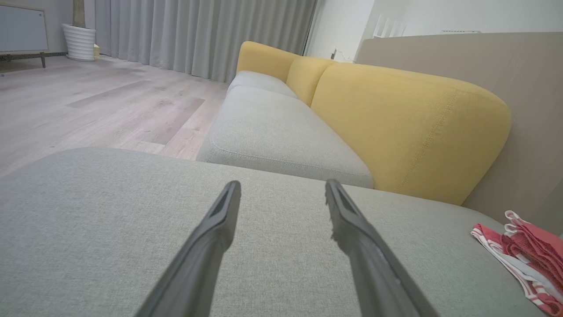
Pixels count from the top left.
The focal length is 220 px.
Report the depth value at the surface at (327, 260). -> 27 cm or so.
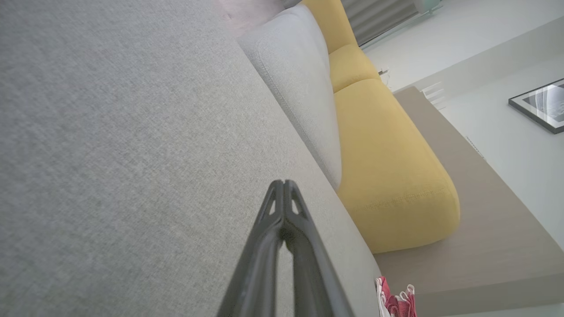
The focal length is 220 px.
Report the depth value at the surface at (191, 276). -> 14 cm or so.
